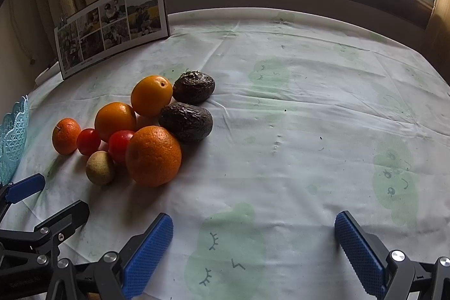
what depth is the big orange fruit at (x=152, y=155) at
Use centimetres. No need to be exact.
around 11 cm
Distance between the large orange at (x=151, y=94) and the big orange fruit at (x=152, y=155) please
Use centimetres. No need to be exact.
around 7 cm
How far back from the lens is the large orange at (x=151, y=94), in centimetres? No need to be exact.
around 15 cm
